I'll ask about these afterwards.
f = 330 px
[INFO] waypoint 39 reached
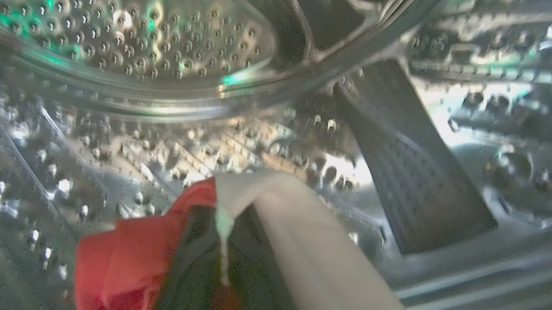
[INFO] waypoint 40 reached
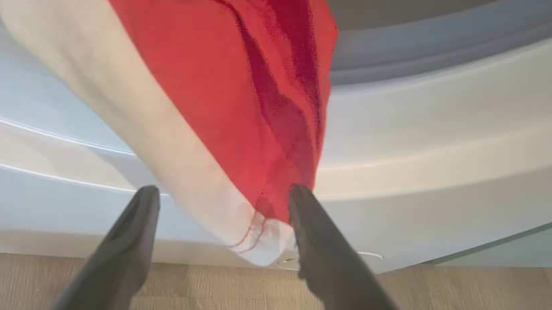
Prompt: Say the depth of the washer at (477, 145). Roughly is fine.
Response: 192 millimetres.

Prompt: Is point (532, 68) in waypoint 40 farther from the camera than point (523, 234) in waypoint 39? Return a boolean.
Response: False

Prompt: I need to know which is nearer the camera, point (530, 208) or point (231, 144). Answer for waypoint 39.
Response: Point (530, 208).

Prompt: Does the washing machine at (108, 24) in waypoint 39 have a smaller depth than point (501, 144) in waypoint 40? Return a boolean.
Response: False

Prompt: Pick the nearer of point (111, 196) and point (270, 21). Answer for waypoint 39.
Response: Point (111, 196).

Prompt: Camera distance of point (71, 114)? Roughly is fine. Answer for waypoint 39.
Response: 280 millimetres.

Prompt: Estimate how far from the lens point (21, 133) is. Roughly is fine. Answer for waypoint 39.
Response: 245 millimetres.

